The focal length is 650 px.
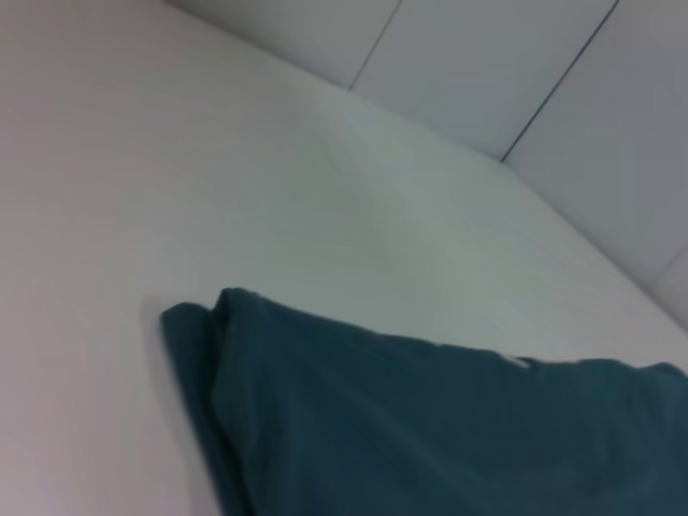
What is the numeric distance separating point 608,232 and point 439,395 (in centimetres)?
79.0

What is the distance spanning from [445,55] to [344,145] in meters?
0.404

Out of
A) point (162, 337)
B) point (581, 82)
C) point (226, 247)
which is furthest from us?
point (581, 82)

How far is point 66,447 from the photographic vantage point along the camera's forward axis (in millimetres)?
244

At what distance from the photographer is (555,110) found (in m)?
1.227

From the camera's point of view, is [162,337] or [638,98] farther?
[638,98]

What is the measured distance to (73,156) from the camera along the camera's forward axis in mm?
418

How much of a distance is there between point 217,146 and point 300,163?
0.336ft

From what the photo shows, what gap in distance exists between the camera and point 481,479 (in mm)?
362

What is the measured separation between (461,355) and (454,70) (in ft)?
2.478

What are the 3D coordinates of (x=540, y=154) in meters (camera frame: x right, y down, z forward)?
(0.381, -0.203, 1.234)

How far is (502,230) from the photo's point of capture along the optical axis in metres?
0.856

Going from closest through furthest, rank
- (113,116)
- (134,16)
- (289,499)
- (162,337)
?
(289,499) → (162,337) → (113,116) → (134,16)

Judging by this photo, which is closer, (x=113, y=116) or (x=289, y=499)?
(x=289, y=499)

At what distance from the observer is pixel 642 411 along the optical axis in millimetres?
579

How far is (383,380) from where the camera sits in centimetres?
39.3

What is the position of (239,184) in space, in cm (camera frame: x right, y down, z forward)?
(-7.7, -6.2, 52.0)

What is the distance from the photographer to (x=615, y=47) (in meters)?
1.150

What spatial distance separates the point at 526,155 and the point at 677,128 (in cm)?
28.2

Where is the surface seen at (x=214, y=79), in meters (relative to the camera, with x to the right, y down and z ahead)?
(-0.133, -0.200, 0.719)

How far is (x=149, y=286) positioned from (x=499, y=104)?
991mm

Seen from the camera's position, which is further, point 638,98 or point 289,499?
point 638,98

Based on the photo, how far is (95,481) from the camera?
9.41 inches
